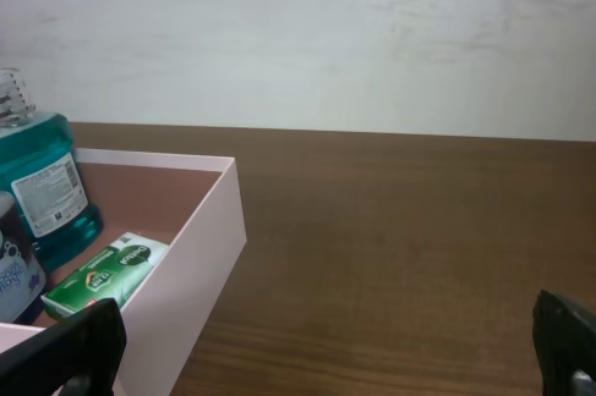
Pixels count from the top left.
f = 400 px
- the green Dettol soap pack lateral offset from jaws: left: 16 centimeters
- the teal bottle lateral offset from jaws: left: 24 centimeters
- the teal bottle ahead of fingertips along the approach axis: 22 centimeters
